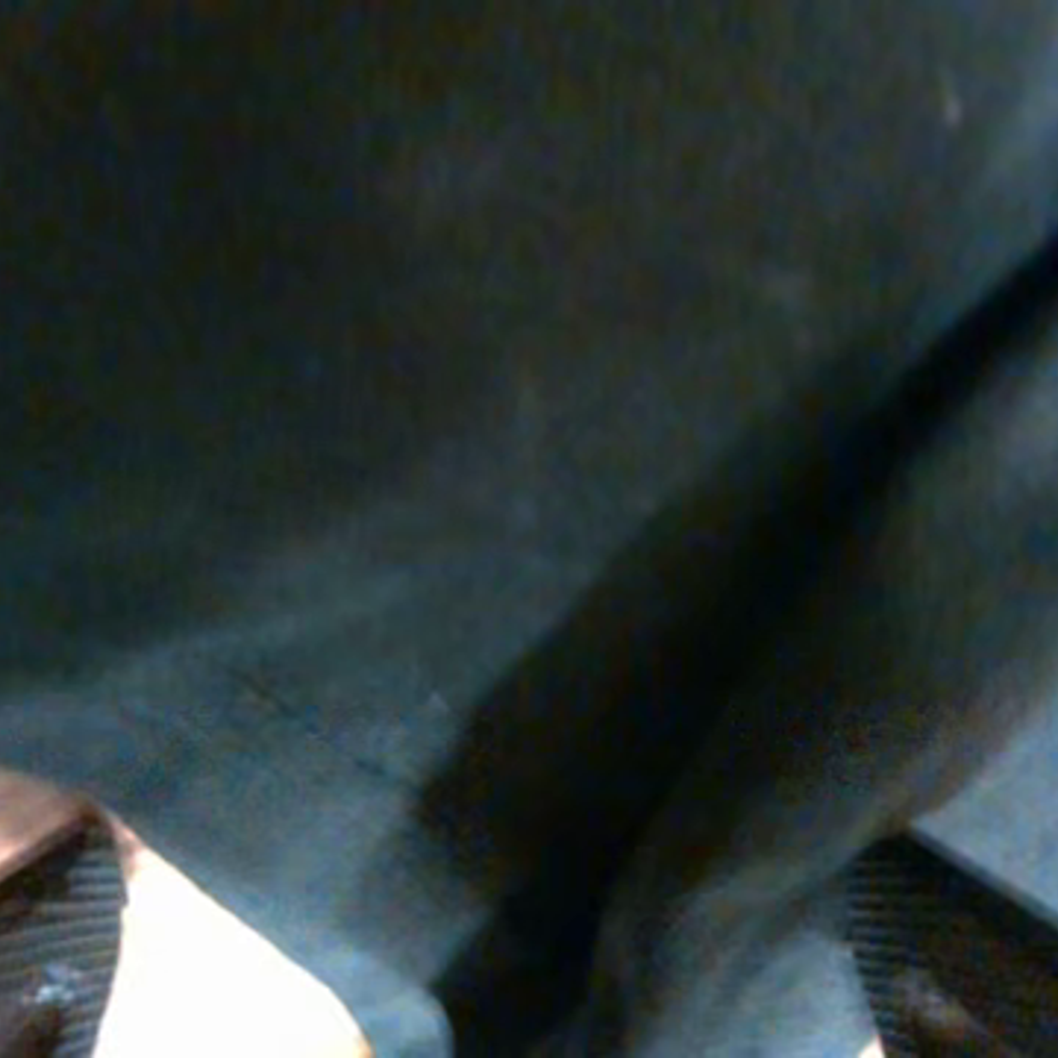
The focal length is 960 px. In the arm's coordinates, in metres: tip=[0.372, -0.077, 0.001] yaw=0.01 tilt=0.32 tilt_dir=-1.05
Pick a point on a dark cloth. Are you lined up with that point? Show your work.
Dark cloth: at (574, 454)
Spot straight below the gripper: (463, 754)
Offset right in the picture ≈ 0.010 m
Offset up in the picture ≈ 0.039 m
Picture right, in the arm's axes = (cos(yaw), sin(yaw)) = (cos(0.01), sin(0.01)) = (1.000, 0.010)
Picture up, in the arm's axes = (-sin(yaw), cos(yaw)) = (-0.010, 1.000)
Move = offset right × picture right + offset up × picture up = 0.010 × (1.000, 0.010) + 0.039 × (-0.010, 1.000) = (0.010, 0.039) m
New position = tip + move = (0.372, -0.077) + (0.010, 0.039) = (0.382, -0.038) m
Distance to move = √(0.010² + 0.039²) = 0.040 m
Lined up (within 0.02 m)? 0.040 ≥ 0.02, so no
